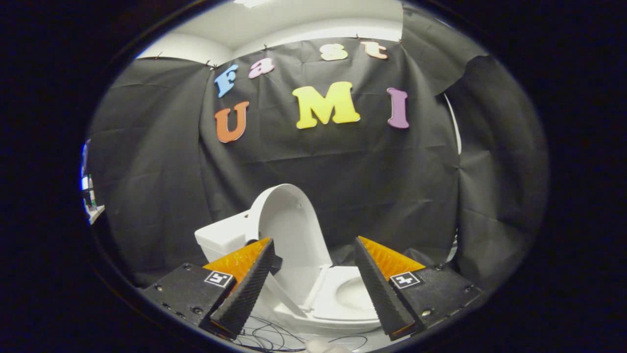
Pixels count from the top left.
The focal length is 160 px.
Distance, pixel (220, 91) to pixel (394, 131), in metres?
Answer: I get 1.377 metres.
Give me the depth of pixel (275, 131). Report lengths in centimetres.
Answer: 96.1 centimetres, roughly.
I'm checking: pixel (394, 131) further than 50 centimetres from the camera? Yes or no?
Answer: yes
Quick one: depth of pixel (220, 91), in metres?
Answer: Estimated at 0.916 metres.
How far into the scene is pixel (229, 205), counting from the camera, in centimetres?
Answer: About 104.1 centimetres from the camera.
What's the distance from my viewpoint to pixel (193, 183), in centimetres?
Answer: Estimated at 93.7 centimetres.
